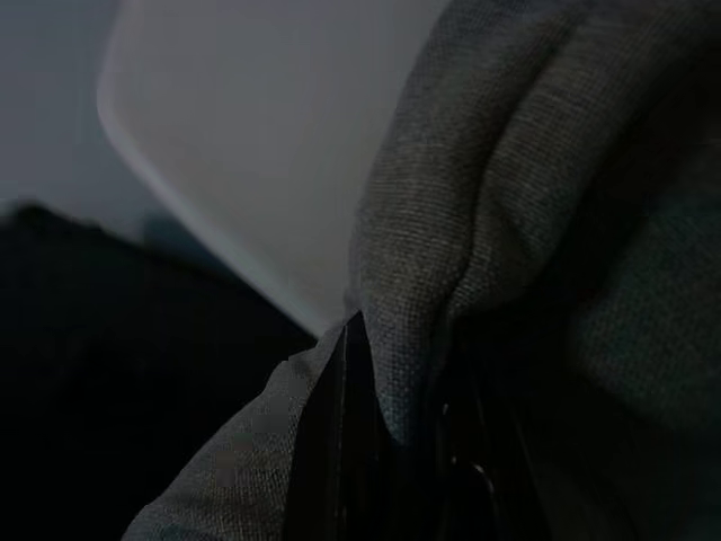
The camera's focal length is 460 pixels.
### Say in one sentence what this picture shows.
A dim close-up shows woven grey cloth bunched up between the dark jaws of a gripper, with a pale, smooth object behind it.

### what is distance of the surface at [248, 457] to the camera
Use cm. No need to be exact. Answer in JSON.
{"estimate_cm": 10}

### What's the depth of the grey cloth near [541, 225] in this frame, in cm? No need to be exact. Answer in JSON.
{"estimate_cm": 7}

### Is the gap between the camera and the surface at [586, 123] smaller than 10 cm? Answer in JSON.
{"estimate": true}

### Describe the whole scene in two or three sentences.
The scene is very dark, with a folded piece of coarse grey fabric running from the upper right down to the bottom, pinched at the gripper's dark fingers. Behind it at the upper left is a smooth, pale surface with a rounded corner, against a blue-grey background. The lower left is almost black, and the right side is in deep shadow with more dim fabric.

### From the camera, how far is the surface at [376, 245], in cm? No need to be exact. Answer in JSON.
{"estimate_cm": 7}

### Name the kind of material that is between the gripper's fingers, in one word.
Fabric

